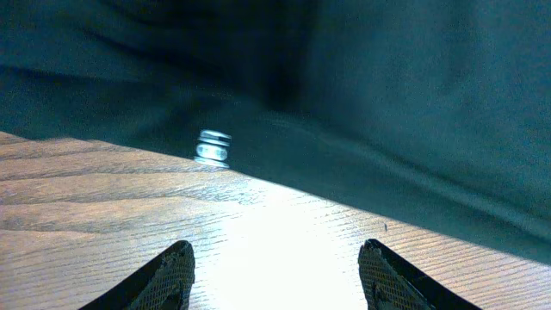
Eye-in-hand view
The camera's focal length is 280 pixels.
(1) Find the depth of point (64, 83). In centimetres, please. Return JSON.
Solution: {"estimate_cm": 14.6}
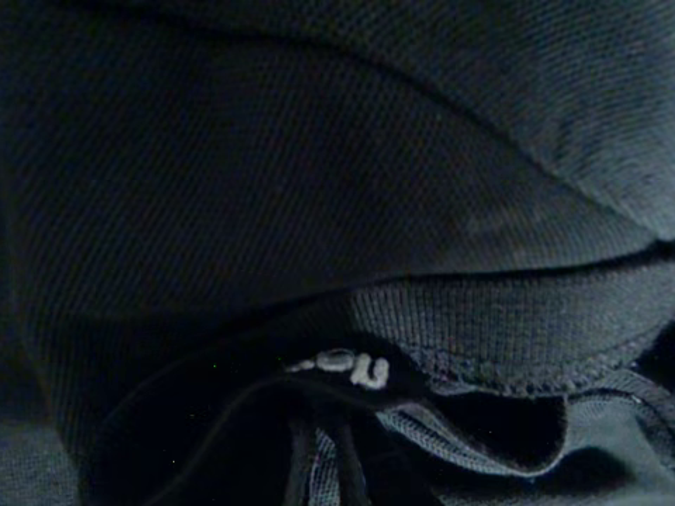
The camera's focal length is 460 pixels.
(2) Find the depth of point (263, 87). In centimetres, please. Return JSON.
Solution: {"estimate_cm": 7.4}
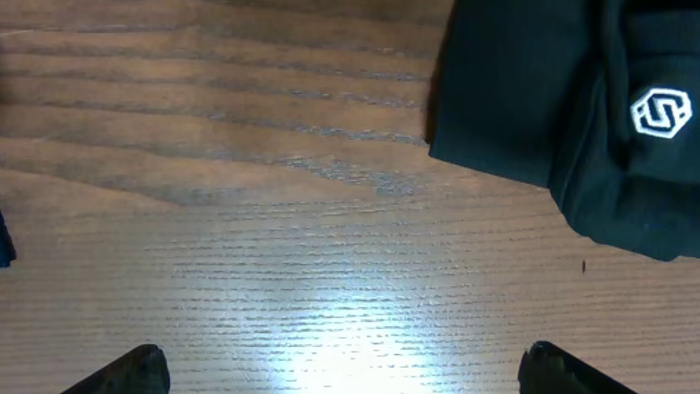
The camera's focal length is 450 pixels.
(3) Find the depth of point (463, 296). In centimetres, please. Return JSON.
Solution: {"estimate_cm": 20.3}
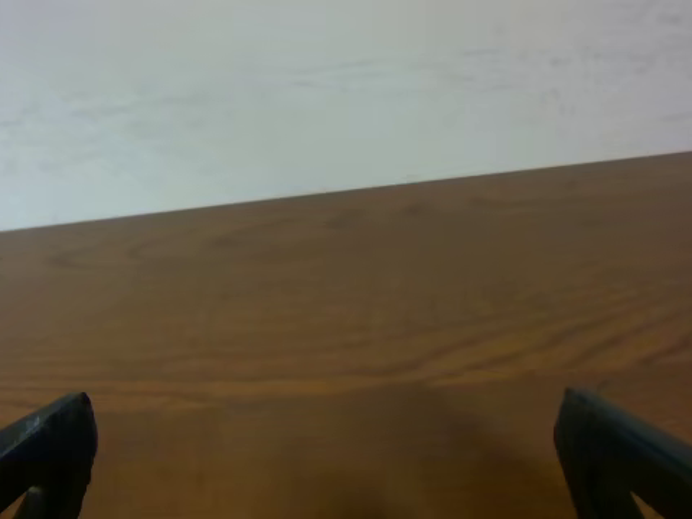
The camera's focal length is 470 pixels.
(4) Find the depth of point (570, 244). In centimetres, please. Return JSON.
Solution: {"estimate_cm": 45.6}
